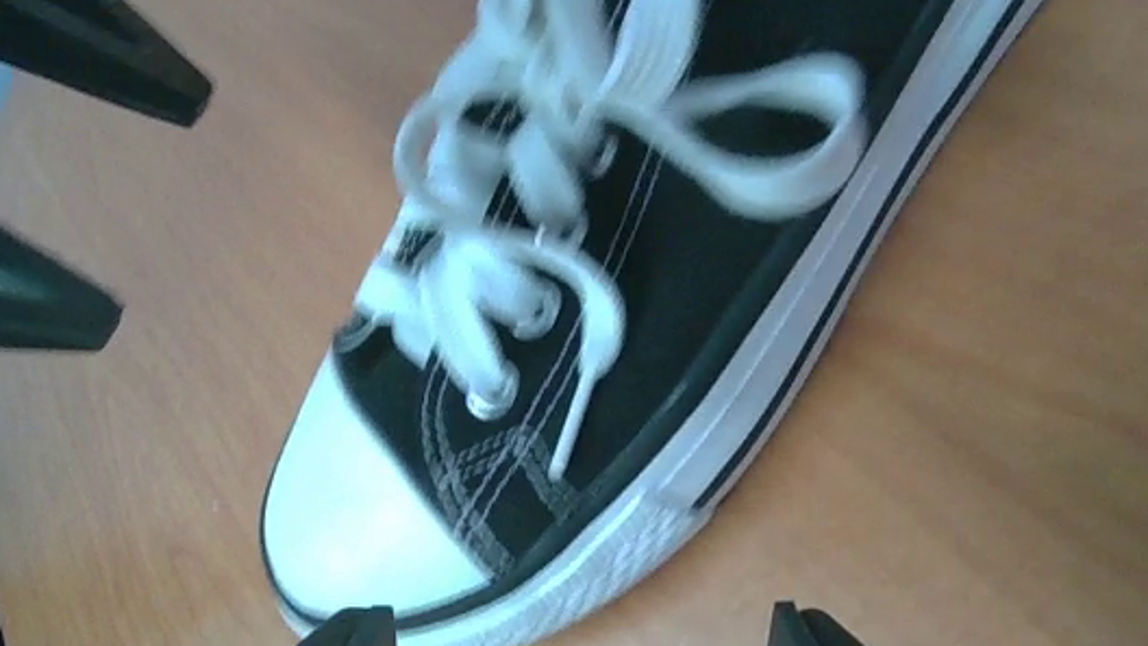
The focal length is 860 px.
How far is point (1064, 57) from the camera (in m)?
0.143
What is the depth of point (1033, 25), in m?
0.147
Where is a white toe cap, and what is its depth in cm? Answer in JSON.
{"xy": [348, 536], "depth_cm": 17.1}
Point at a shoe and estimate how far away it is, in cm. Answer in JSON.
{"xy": [716, 68], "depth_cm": 15.0}
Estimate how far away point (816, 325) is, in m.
0.149
